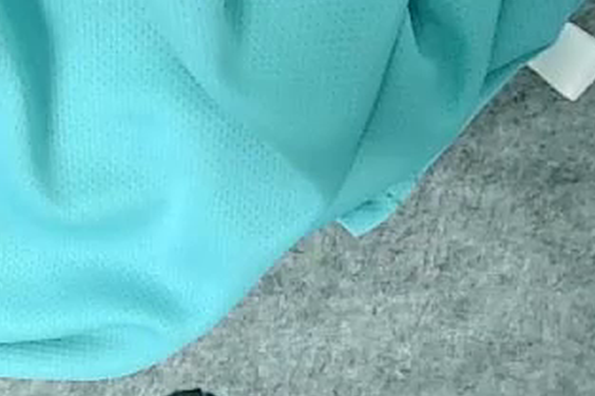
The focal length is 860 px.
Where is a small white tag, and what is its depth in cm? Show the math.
Position in the image: (576, 58)
Edge pixels: (551, 84), (594, 38)
Size in the image = √((594 - 551)² + (84 - 38)²) = 63 px
Physical size ≈ 1.2 cm
Depth = focal length · physical size / size in the image = 860 · 1.2 / 63 = 16.4 cm
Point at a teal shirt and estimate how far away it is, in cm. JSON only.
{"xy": [12, 80], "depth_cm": 15.8}
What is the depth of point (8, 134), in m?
0.16
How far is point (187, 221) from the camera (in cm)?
17.9
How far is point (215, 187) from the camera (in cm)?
17.3
